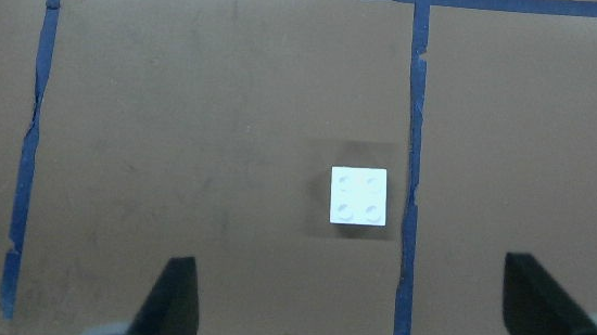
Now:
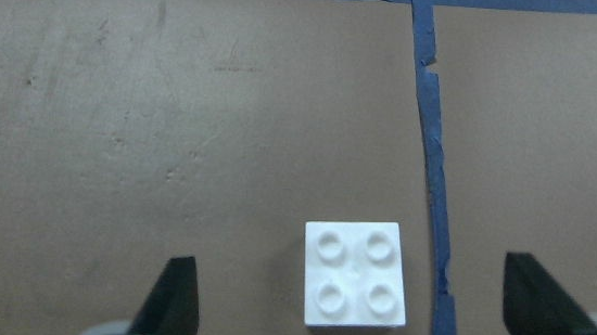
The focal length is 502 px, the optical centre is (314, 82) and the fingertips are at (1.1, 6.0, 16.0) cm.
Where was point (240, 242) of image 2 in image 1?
[291, 171]
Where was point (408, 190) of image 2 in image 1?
[396, 142]
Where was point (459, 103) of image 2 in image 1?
[439, 83]
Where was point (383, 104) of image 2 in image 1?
[386, 83]
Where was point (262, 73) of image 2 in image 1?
[304, 57]
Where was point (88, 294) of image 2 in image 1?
[207, 196]
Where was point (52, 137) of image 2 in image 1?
[172, 100]
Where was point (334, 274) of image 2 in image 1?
[347, 198]
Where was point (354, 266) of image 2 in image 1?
[358, 194]
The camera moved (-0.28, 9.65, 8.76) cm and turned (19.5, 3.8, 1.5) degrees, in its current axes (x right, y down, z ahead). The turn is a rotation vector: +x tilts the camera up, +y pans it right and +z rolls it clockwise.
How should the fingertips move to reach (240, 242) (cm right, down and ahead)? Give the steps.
Match in image 1: (291, 171)
Lens distortion: small
Without the rotation = (291, 171) rotated by (-19.5, -3.8, -1.5) degrees = (257, 369)
Disparity in y = 369 - 242 = 127 px
Pixels from centre = 369 - 82 = 287 px
Depth = (focal length · move down - pixels from centre · move ahead) / disparity = (502 · 9.65 - 287 · 8.76) / 127 = (4844.3 - 2514.12) / 127 = 2330.18 / 127 = 18.3 cm
Right of the camera = (x - centre x) · depth / focal length = (240 - 314) · 18.3 / 502 = -2.7 cm
Down from the camera = (y - centre y) · depth / focal length = (242 - 82) · 18.3 / 502 = 5.8 cm
From the fingertips = (right, down, depth) - fingertips = (-2.7, 5.8, 18.3) - (1.1, 6.0, 16.0) = (-3.8, -0.2, 2.3) cm
Would closing now pinch that exact spot? no
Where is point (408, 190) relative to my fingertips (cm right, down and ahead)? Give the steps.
Match in image 1: (396, 142)
Lens distortion: small
Without the rotation = (396, 142) rotated by (-19.5, -3.8, -1.5) degrees = (373, 327)
Disparity in y = 327 - 190 = 137 px
Pixels from centre = 327 - 82 = 245 px
Depth = (focal length · move down - pixels from centre · move ahead) / disparity = (502 · 9.65 - 245 · 8.76) / 137 = (4844.3 - 2146.2) / 137 = 2698.1 / 137 = 19.7 cm
Right of the camera = (x - centre x) · depth / focal length = (408 - 314) · 19.7 / 502 = 3.7 cm
Down from the camera = (y - centre y) · depth / focal length = (190 - 82) · 19.7 / 502 = 4.2 cm
From the fingertips = (right, down, depth) - fingertips = (3.7, 4.2, 19.7) - (1.1, 6.0, 16.0) = (2.6, -1.8, 3.7) cm
Would closing now pinch that exact spot? no
